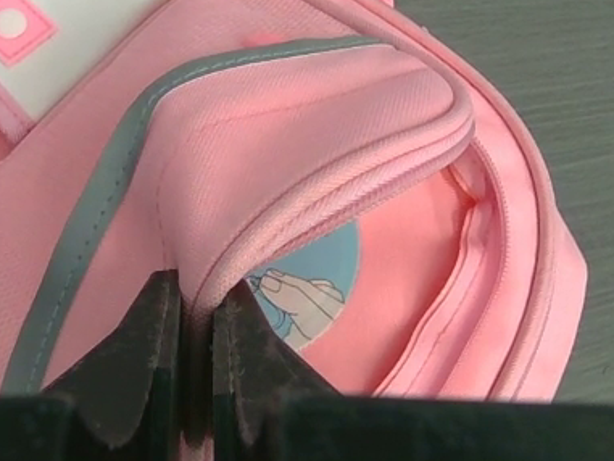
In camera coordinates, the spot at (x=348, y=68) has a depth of 16cm.
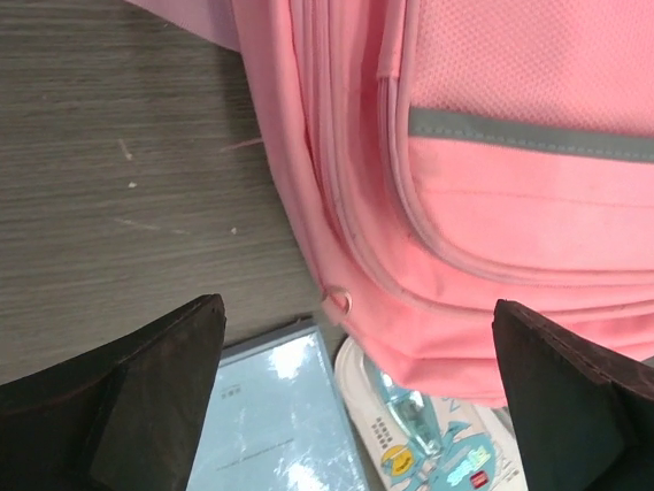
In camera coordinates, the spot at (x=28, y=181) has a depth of 25cm.
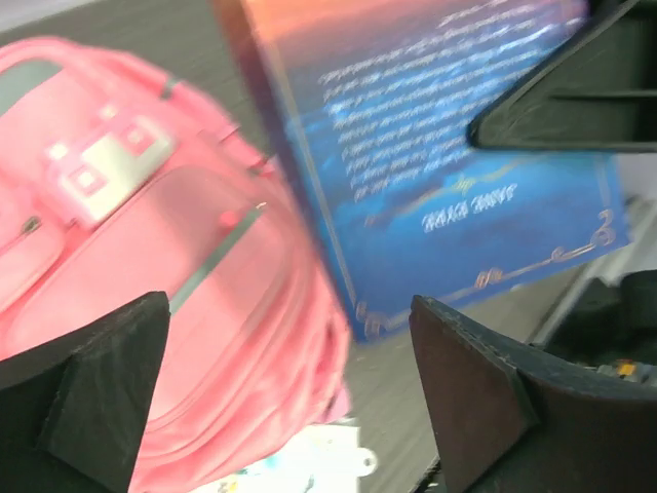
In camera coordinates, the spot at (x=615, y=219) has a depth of 22cm.
